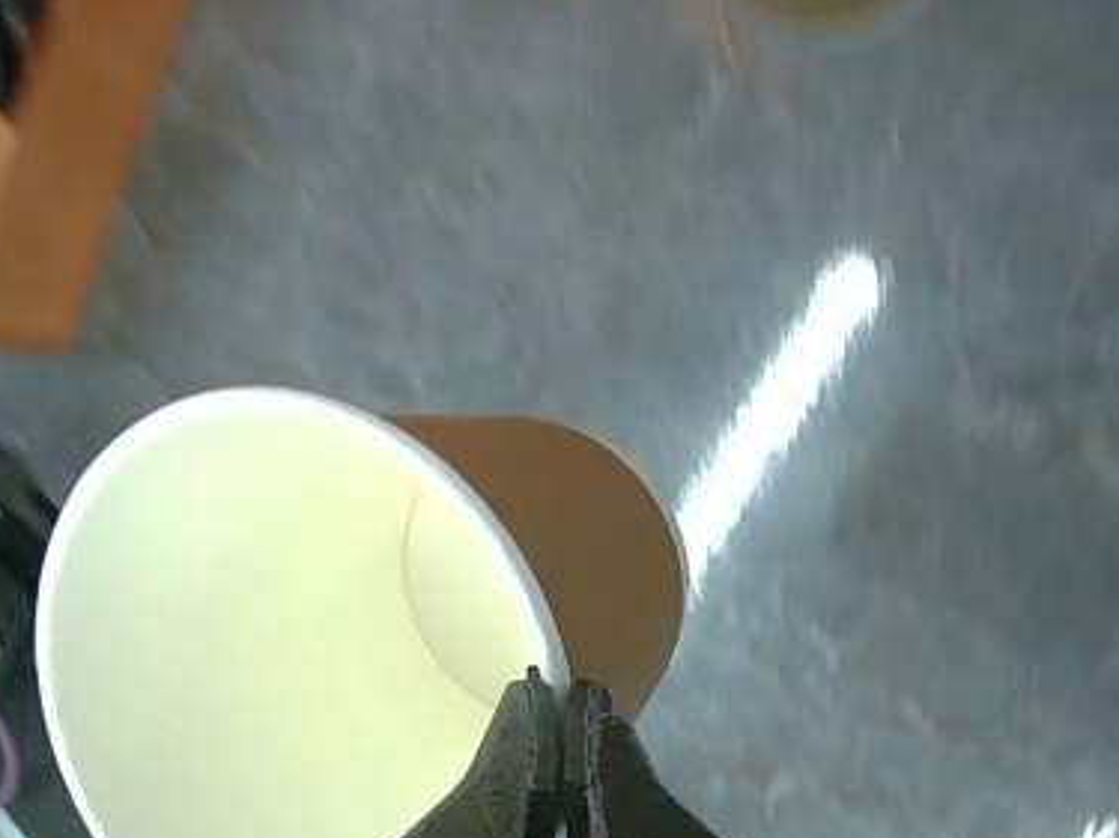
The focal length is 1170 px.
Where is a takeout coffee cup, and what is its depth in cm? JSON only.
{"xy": [234, 639], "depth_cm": 19.9}
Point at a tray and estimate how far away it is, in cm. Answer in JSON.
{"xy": [85, 99], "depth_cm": 43.7}
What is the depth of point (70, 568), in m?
0.169
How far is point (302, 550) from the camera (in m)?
0.207
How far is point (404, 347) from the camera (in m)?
0.410
